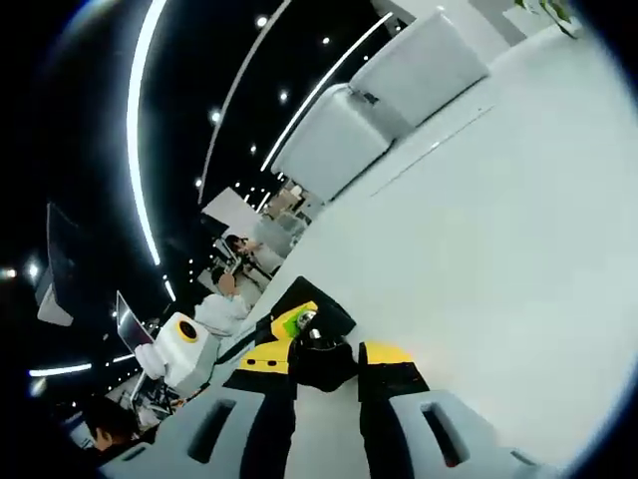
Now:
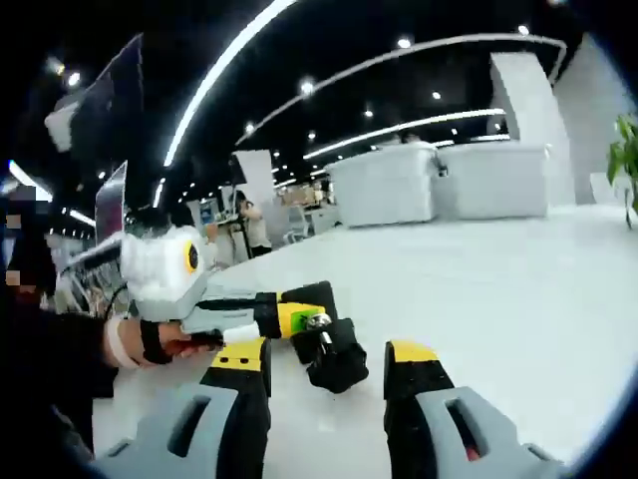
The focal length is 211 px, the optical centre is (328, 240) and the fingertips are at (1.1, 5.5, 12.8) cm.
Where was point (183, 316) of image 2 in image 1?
[207, 379]
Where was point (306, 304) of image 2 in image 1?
[295, 308]
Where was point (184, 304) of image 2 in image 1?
[203, 369]
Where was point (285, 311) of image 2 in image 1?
[277, 325]
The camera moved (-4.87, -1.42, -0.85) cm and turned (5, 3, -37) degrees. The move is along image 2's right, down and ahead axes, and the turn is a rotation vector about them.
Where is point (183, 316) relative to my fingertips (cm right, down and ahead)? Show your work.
In image 1: (207, 379)
Lens distortion: too large to triangulate
Depth by eye: about 14.1 cm
Right of the camera: about -12.5 cm
Down from the camera: about 6.6 cm
Offset = (right, down, depth) - fingertips = (-12.5, 6.6, 14.1) - (1.1, 5.5, 12.8) = (-13.6, 1.1, 1.3) cm
Is that point where the fingertips would close? no
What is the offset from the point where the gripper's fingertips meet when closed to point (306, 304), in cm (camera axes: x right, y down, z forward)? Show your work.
In image 1: (295, 308)
Lens distortion: small
With the camera's turn undone = (295, 308) rotated by (-5, -3, 37) degrees = (242, 290)
Shift in x = 242 - 306 = -64 px
Pixels from centre = 242 - 328 = -86 px
Depth = (focal length * move right - pixels from centre * move ahead) / shift = (211 * (-4.87) - (-86) * (-0.85)) / (-64) = (-1027.57 - 73.1) / (-64) = -1100.67 / (-64) = 17.2 cm
Right of the camera: about -1.9 cm
Down from the camera: about 5.5 cm
Offset = (right, down, depth) - fingertips = (-1.9, 5.5, 17.2) - (1.1, 5.5, 12.8) = (-3.0, 0.0, 4.4) cm
Is that point where the fingertips would close? no
